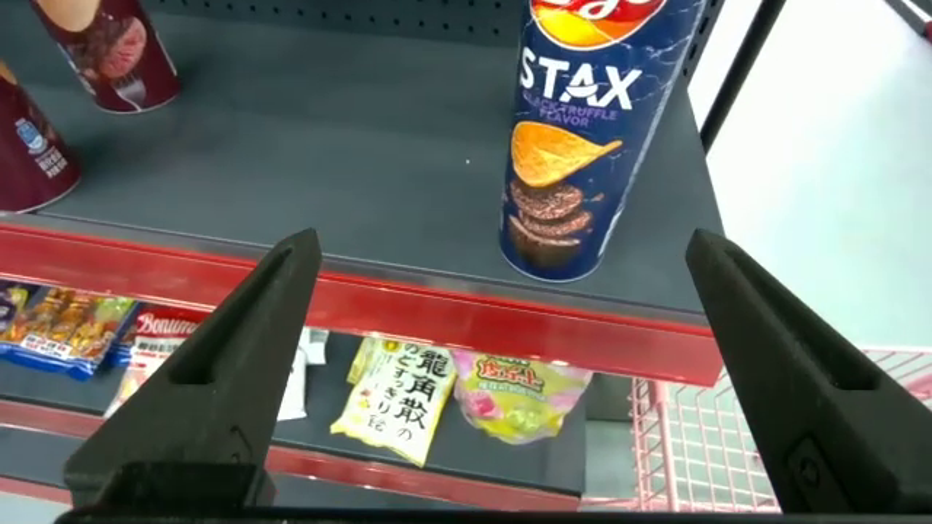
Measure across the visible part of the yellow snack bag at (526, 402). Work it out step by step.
True size ~ 15.3 cm
Edges: (454, 392), (571, 409)
Size in the image = sqrt((571 - 454)**2 + (409 - 392)**2) = 118 px
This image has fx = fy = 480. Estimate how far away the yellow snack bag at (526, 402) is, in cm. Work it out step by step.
Depth = focal length * true size / size in the image = 480 * 15.3 / 118 = 62.2 cm
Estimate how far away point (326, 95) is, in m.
0.408
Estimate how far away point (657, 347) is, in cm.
29.1
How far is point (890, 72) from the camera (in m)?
2.085
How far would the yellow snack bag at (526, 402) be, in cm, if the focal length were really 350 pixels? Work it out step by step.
Depth = focal length * true size / size in the image = 350 * 15.3 / 118 = 45.4 cm
